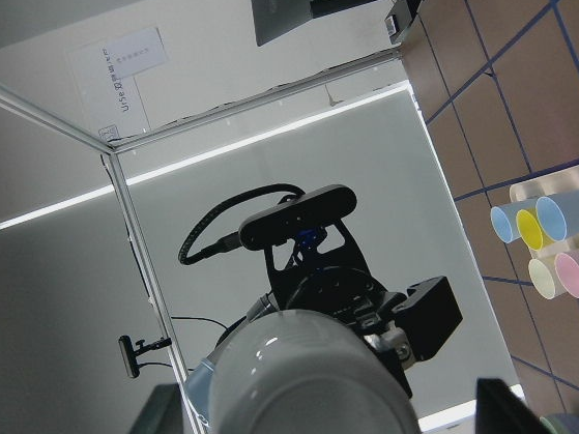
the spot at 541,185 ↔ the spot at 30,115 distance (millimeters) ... 1091
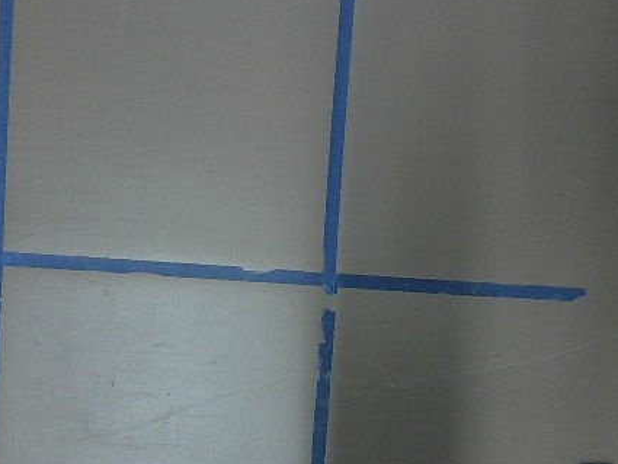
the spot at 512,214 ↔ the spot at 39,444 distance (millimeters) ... 377
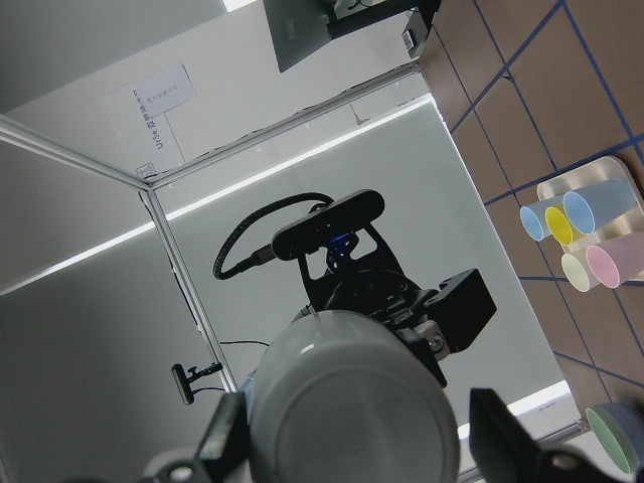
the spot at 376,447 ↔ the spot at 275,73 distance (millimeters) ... 2812
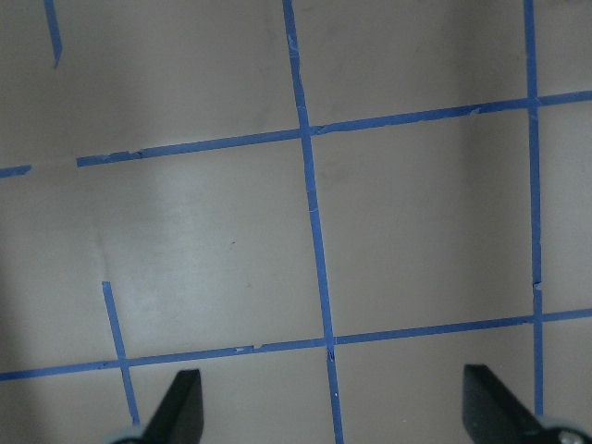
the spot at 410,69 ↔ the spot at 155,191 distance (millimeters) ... 298
